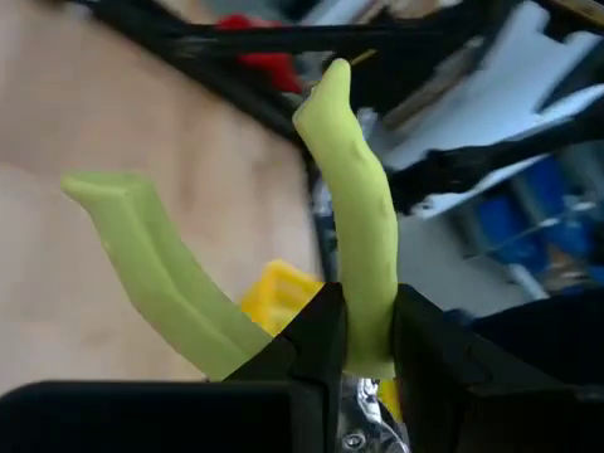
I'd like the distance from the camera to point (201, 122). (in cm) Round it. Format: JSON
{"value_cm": 46}

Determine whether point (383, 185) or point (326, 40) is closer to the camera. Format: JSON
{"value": "point (383, 185)"}

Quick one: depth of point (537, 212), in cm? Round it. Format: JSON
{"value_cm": 362}

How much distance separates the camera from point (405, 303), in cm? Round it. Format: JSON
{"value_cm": 9}

